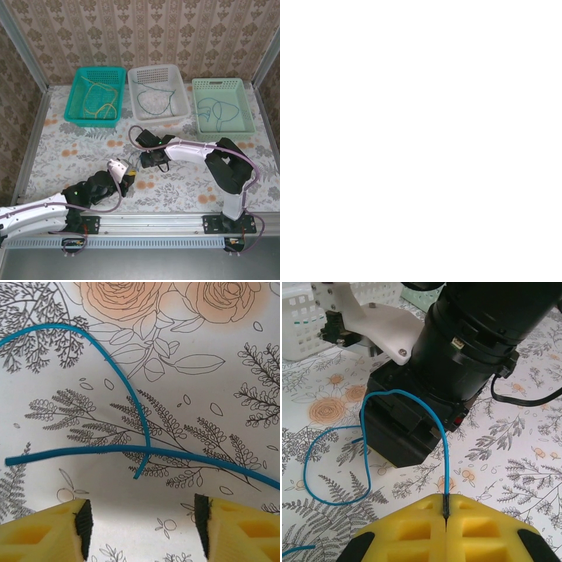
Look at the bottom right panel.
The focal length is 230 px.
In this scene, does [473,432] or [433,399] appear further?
[473,432]

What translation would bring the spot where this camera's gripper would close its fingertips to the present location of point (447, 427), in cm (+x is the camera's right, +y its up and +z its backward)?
(0.8, 3.1, -5.9)

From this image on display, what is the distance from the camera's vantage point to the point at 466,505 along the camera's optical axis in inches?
3.15

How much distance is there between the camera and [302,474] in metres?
0.225

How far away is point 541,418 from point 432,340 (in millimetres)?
236

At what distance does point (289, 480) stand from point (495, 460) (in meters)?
0.208

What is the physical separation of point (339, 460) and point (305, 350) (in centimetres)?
16.7

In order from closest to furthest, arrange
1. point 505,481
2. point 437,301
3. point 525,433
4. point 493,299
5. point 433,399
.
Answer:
1. point 493,299
2. point 437,301
3. point 433,399
4. point 505,481
5. point 525,433

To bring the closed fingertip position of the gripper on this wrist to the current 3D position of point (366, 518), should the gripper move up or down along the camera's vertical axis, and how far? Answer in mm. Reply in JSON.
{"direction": "down", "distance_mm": 50}

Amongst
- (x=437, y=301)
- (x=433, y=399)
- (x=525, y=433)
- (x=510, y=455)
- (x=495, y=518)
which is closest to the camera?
(x=495, y=518)

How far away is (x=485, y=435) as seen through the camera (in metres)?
0.273

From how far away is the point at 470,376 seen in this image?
0.443ft

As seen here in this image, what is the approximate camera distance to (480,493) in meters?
0.226

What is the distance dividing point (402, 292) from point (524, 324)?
1.412ft

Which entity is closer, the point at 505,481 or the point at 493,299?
the point at 493,299

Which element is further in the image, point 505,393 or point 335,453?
point 505,393

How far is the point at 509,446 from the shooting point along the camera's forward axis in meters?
0.266

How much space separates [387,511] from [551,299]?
198 millimetres

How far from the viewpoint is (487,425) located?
28.3 cm

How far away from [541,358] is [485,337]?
340mm

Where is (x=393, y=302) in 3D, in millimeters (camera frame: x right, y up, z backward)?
(-46, 193, -369)

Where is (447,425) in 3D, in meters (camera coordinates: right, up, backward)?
(0.017, -0.003, -0.151)

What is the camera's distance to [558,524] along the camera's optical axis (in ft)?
0.693

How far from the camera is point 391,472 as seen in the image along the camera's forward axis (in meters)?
0.234

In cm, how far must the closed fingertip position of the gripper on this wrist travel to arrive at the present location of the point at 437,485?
13.8

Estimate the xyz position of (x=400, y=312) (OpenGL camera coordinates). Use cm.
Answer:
(-1.7, 8.6, -18.0)

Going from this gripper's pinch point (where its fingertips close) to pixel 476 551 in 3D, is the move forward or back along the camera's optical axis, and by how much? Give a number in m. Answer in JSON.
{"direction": "back", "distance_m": 0.035}
